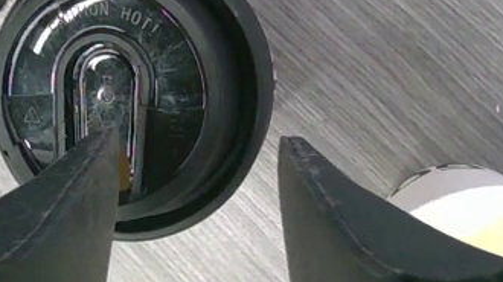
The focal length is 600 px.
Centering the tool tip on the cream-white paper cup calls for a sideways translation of seven centimetres to the right.
